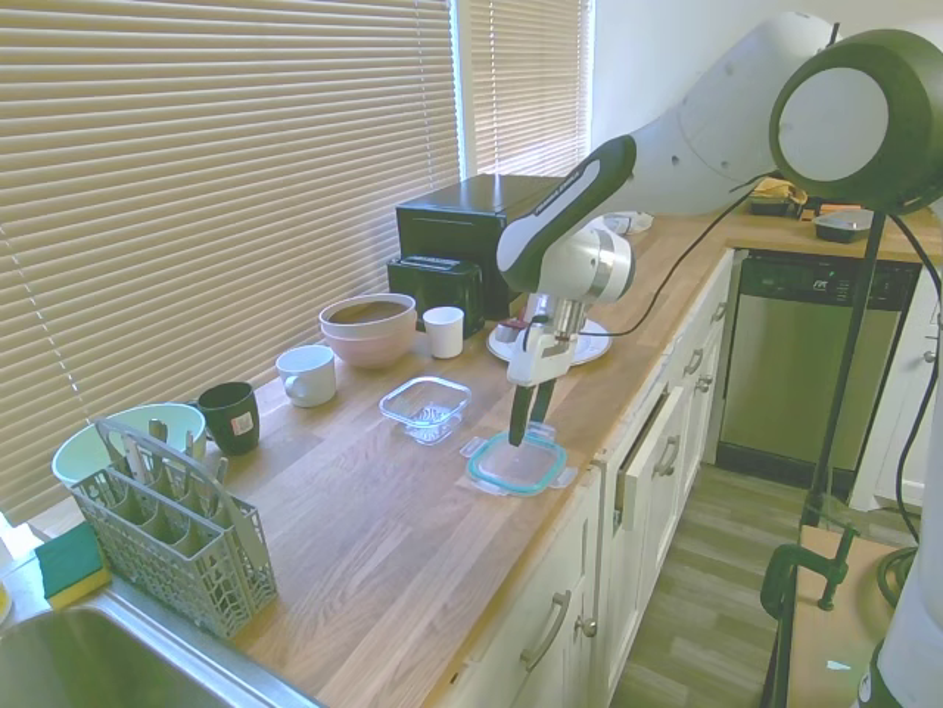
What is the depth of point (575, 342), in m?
0.939
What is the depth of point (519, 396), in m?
0.837
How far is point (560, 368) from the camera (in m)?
0.910
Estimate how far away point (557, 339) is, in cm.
84.6
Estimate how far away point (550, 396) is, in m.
0.925
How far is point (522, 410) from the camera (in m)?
0.841
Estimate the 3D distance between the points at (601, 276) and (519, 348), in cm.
14.7
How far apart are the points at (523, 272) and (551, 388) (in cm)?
27.1
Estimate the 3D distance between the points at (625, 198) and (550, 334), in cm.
27.5
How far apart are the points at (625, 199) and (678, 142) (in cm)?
7.4
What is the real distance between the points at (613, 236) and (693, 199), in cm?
19.2
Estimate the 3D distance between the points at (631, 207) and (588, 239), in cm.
13.6
